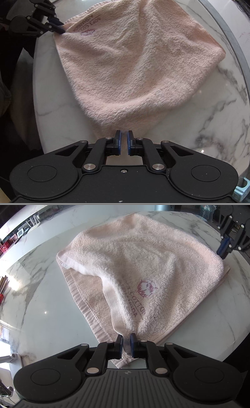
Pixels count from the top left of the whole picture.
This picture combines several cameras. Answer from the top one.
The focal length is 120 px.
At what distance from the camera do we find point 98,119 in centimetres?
13.6

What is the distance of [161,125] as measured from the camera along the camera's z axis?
0.587ft

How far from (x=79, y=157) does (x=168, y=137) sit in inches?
5.90

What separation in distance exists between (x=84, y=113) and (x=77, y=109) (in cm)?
1.4

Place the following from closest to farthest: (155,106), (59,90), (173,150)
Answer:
(173,150) < (155,106) < (59,90)

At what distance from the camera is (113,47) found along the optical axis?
0.520 feet

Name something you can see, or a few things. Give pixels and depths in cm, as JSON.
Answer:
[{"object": "towel", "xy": [132, 70], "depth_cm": 15.8}, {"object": "tabletop", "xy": [203, 117], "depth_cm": 17.8}]

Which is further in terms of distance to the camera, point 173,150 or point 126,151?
point 126,151

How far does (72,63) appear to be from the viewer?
163mm

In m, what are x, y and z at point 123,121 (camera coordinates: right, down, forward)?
(-0.001, 0.019, 0.133)

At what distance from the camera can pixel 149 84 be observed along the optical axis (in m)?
0.152

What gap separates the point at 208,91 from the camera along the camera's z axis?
182 millimetres

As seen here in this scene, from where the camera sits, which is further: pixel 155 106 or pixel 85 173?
pixel 155 106

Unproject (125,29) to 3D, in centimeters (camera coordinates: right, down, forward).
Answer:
(0.2, -12.2, 16.3)

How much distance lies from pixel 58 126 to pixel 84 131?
52 millimetres

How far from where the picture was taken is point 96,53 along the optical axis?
0.160 metres

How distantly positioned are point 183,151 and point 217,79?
0.208 meters

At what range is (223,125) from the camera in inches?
6.88
